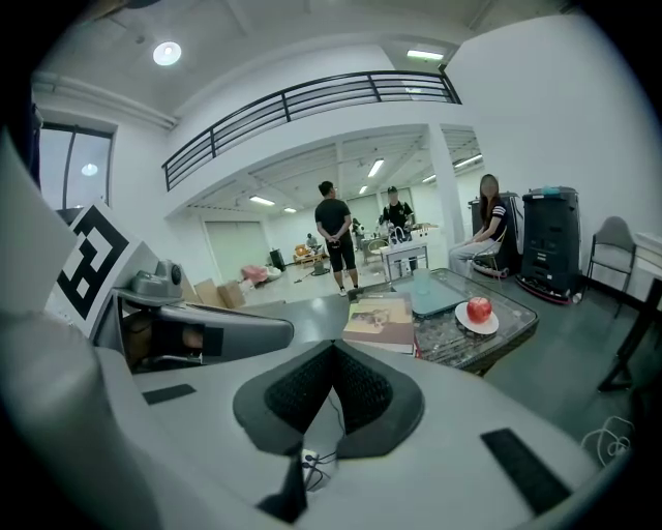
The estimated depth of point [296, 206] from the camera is 18.3 feet.
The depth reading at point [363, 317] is 1.3 feet.
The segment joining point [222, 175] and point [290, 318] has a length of 8.5 feet.
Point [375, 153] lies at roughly 10.4 feet from the camera.
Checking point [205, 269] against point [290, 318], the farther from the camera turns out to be point [205, 269].
